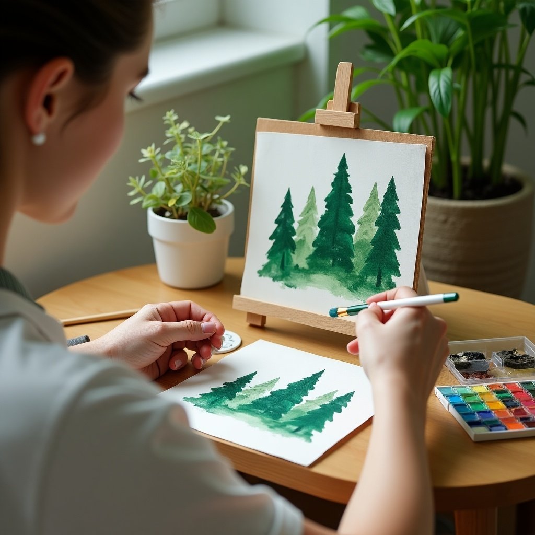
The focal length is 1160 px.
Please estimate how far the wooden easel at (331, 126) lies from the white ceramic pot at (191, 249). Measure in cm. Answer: 27.3cm
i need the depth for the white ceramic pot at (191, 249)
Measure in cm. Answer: 152.7cm
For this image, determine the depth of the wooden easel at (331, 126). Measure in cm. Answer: 137.7cm
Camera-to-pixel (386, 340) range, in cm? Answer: 116.0cm
